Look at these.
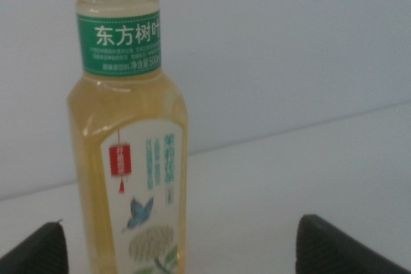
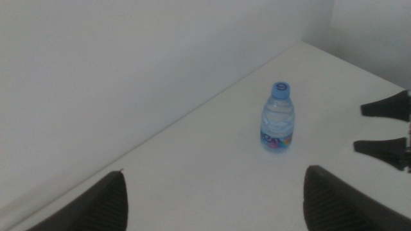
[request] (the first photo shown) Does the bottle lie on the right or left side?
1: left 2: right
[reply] 1
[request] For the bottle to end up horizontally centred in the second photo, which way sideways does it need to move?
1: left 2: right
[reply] 1
